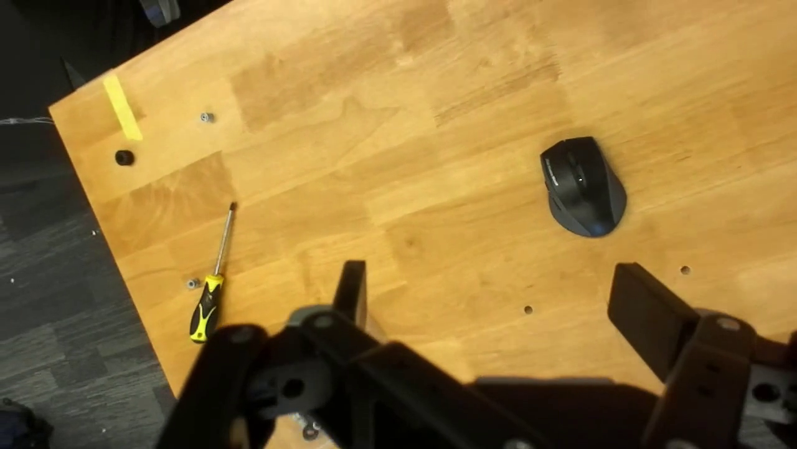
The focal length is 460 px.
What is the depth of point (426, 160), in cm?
51.0
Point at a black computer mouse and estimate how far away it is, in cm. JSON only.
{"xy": [584, 187], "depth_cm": 44.4}
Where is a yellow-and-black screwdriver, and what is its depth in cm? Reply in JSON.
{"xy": [207, 306], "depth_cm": 59.8}
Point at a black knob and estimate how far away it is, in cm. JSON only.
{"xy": [124, 157], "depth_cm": 60.9}
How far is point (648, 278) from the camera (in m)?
0.140
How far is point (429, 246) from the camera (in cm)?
52.7
